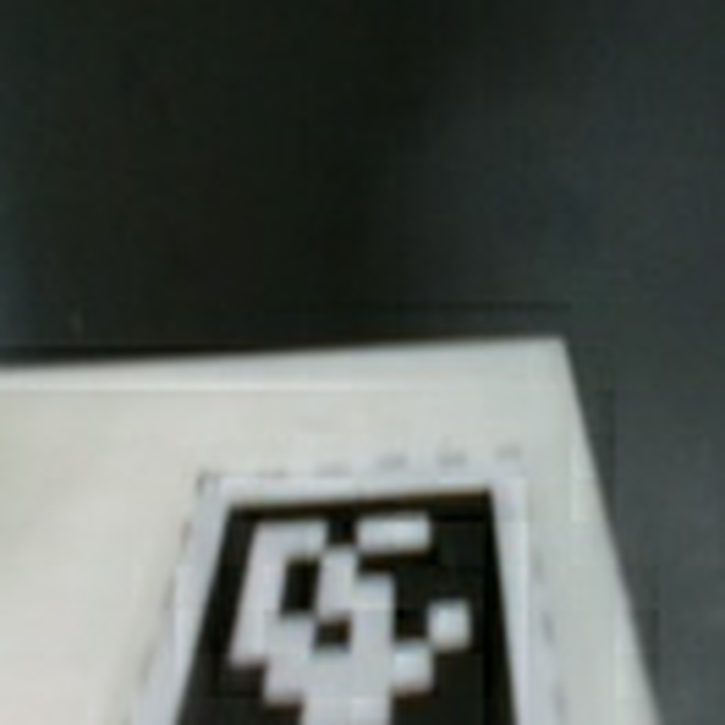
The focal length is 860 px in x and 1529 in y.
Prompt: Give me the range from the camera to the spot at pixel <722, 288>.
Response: ~126 millimetres

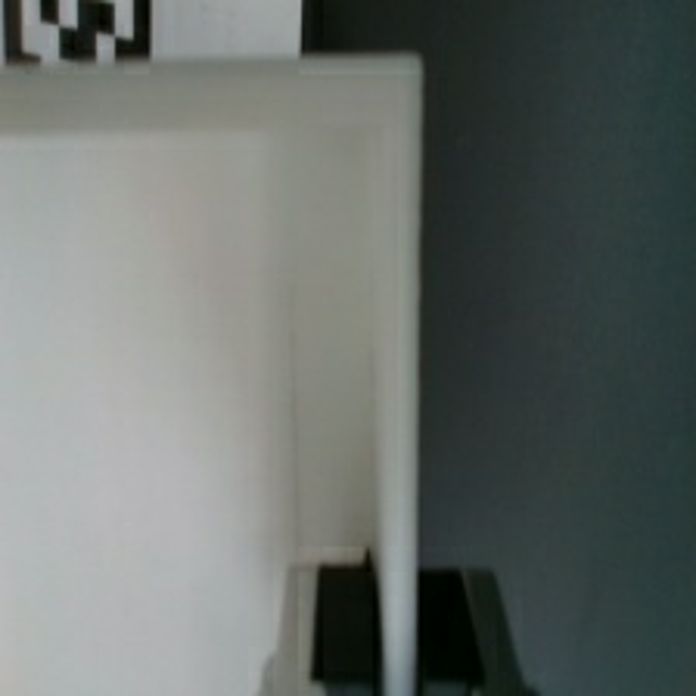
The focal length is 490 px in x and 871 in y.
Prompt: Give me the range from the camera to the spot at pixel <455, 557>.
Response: ~200 millimetres

